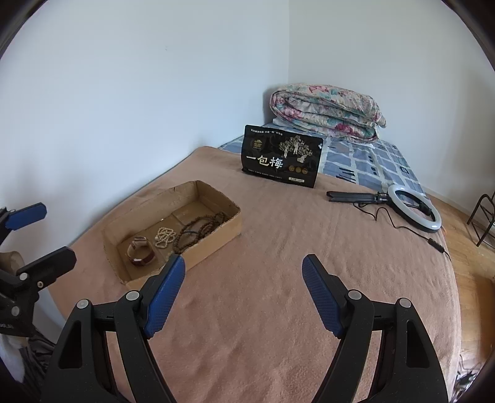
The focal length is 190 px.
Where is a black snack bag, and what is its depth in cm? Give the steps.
Position in the image: (281, 156)
Edges: (241, 147), (319, 163)
Size in pixels = sqrt((319 - 241)^2 + (163 - 147)^2) = 80 px
Actual size: about 23.5 cm
Distance from the camera = focal length * actual size / size in pixels = 190 * 23.5 / 80 = 55.8 cm
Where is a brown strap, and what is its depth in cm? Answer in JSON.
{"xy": [140, 250], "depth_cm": 33.9}
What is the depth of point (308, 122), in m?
1.059
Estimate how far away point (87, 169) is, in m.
0.363
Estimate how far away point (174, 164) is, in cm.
65.1
